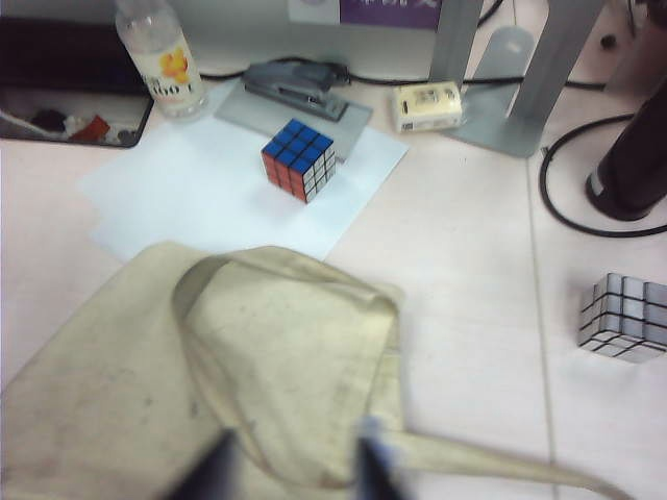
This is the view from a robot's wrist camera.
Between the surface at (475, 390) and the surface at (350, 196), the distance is 25.1cm.
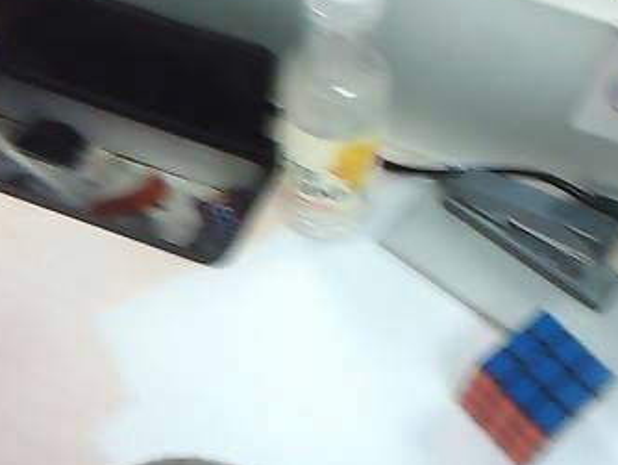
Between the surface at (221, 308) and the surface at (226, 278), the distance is 2.3cm.
